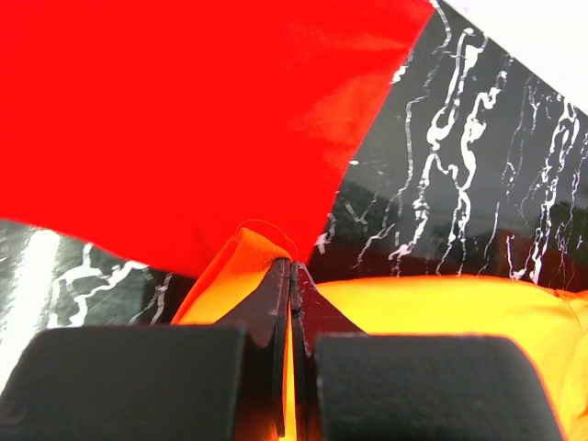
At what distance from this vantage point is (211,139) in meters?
0.195

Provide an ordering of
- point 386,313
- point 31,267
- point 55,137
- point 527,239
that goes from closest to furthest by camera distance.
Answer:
1. point 55,137
2. point 31,267
3. point 386,313
4. point 527,239

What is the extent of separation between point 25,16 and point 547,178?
0.438 meters

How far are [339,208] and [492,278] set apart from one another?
0.637 feet

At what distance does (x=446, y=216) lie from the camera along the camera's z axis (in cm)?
31.0

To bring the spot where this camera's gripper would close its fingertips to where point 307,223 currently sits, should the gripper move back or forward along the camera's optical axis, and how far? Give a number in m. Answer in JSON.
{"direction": "forward", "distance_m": 0.081}

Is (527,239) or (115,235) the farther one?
(527,239)

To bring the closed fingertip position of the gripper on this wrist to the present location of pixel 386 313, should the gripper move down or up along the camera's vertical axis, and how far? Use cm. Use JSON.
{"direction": "down", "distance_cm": 4.4}

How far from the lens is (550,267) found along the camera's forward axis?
0.392 m

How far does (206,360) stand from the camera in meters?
0.032

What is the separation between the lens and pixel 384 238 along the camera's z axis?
0.283 m

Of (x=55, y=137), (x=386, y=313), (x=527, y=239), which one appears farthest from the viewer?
(x=527, y=239)

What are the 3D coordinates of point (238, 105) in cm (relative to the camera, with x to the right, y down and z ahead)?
(-3.2, -6.6, 19.8)

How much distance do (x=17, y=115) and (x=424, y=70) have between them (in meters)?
0.267

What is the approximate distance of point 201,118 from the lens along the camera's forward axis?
7.51 inches

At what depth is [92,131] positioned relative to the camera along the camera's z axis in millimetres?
166

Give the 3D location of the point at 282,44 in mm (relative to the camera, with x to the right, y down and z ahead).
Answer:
(-7, -102, 202)

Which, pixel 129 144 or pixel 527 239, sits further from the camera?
pixel 527 239

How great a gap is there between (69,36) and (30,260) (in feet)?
0.363

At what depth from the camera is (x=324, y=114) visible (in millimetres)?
220

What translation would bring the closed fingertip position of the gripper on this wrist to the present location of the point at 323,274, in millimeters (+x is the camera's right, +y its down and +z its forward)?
(23, 17, 112)

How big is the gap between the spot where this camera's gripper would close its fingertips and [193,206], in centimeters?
7.7

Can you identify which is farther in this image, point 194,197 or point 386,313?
point 386,313

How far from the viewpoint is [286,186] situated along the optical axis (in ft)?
0.717

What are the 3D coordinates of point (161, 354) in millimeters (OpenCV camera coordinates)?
(-12, 12, 32)

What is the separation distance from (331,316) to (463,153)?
0.274m

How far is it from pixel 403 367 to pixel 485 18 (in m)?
0.347
